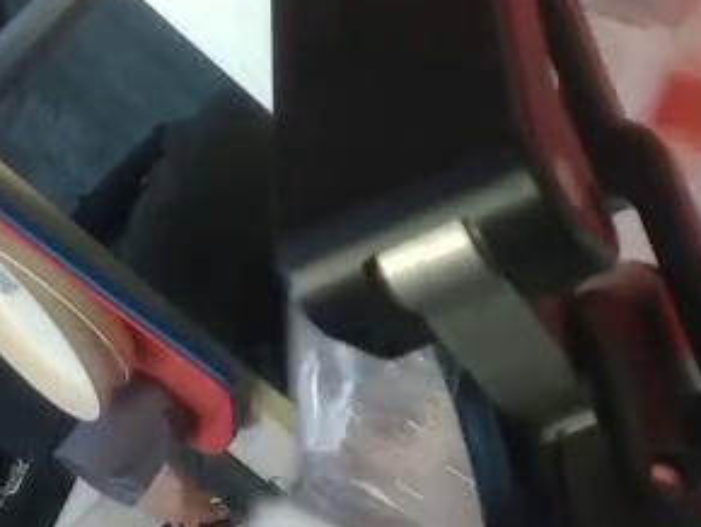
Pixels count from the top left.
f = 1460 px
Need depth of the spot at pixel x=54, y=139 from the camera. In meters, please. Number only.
3.208
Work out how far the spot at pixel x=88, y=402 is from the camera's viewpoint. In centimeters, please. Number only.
127.9
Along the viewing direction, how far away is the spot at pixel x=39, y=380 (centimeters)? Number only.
135.3
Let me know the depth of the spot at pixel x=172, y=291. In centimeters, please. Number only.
157.9
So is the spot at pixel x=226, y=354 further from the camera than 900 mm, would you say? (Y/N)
Y
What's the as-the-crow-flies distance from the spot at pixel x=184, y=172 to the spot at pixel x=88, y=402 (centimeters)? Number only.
41.0
